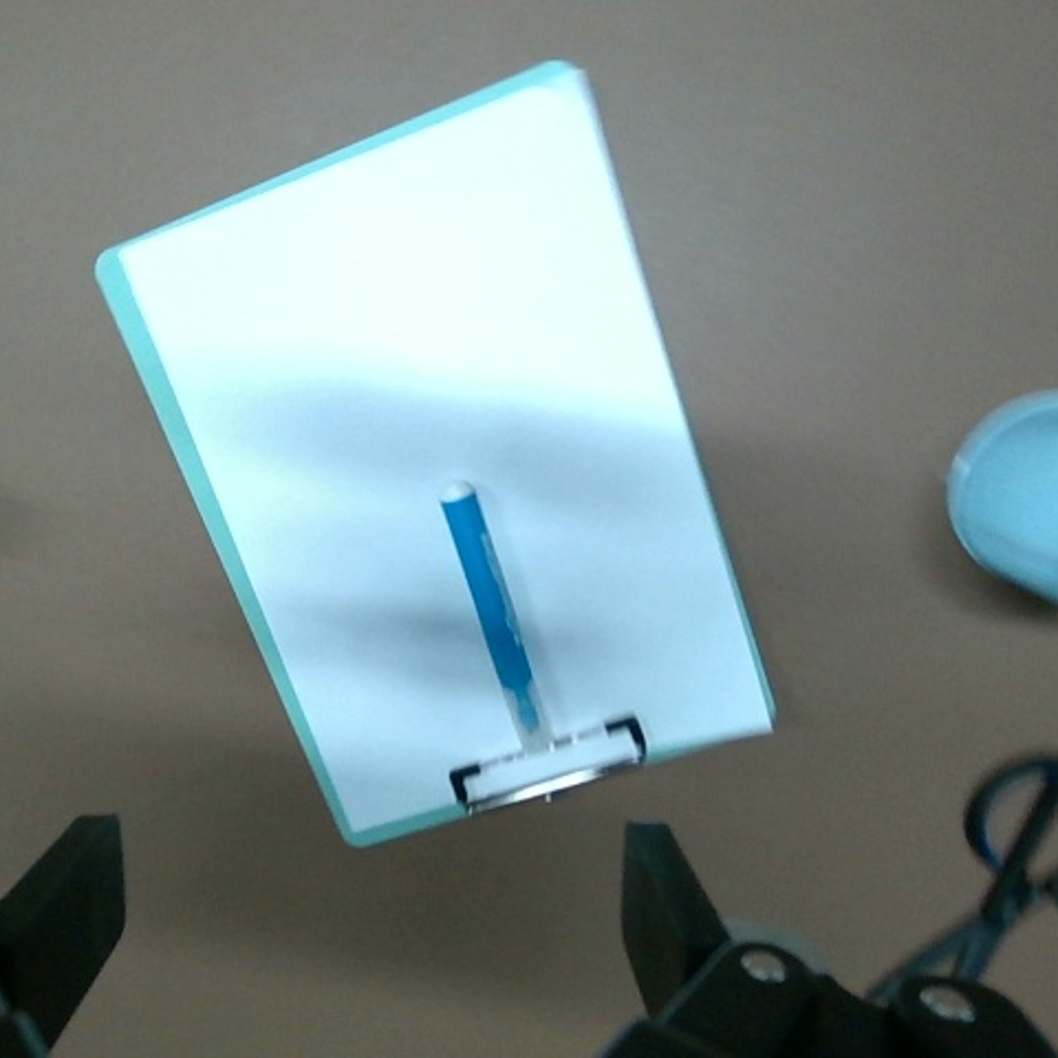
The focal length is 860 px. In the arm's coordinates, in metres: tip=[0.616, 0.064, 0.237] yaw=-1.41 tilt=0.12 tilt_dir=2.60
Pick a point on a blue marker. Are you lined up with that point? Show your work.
Blue marker: pixel (459, 501)
Where the gripper would land: (447, 558)
Offset right in the image: about 0.006 m
Offset up in the image: about 0.027 m
Image right, in the arm's axes = (cos(yaw), sin(yaw)) = (cos(-1.41), sin(-1.41)) = (0.160, -0.987)
Image up, in the arm's axes = (-sin(yaw), cos(yaw)) = (0.987, 0.160)
Move = offset right * image right + offset up * image up = 0.006 * (0.160, -0.987) + 0.027 * (0.987, 0.160) = (0.028, -0.002) m
Goal = tip + move = (0.616, 0.064) + (0.028, -0.002) = (0.644, 0.062) m
Distance to move = sqrt(0.028^2 + (-0.002)^2) = 0.028 m
Lined up (within 0.02 m)? 0.028 >= 0.02, so no
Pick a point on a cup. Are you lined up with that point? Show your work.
Cup: pixel (1041, 486)
Where the gripper would land: (447, 558)
Offset right in the image: about 0.226 m
Offset up in the image: about 0.041 m
Image right, in the arm's axes = (cos(yaw), sin(yaw)) = (cos(-1.41), sin(-1.41)) = (0.160, -0.987)
Image up, in the arm's axes = (-sin(yaw), cos(yaw)) = (0.987, 0.160)
Move = offset right * image right + offset up * image up = 0.226 * (0.160, -0.987) + 0.041 * (0.987, 0.160) = (0.077, -0.217) m
Goal = tip + move = (0.616, 0.064) + (0.077, -0.217) = (0.693, -0.153) m
Distance to move = sqrt(0.077^2 + (-0.217)^2) = 0.230 m
Lined up (within 0.02 m)? 0.230 >= 0.02, so no
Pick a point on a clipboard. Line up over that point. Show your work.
Clipboard: pixel (415, 314)
Where the gripper would land: (447, 558)
Offset right in the image: about -0.012 m
Offset up in the image: about 0.109 m
Image right, in the arm's axes = (cos(yaw), sin(yaw)) = (cos(-1.41), sin(-1.41)) = (0.160, -0.987)
Image up, in the arm's axes = (-sin(yaw), cos(yaw)) = (0.987, 0.160)
Move = offset right * image right + offset up * image up = -0.012 * (0.160, -0.987) + 0.109 * (0.987, 0.160) = (0.106, 0.029) m
Goal = tip + move = (0.616, 0.064) + (0.106, 0.029) = (0.722, 0.093) m
Distance to move = sqrt(0.106^2 + 0.029^2) = 0.110 m
Lined up before the move (within 0.02 m)? 0.110 >= 0.02, so no
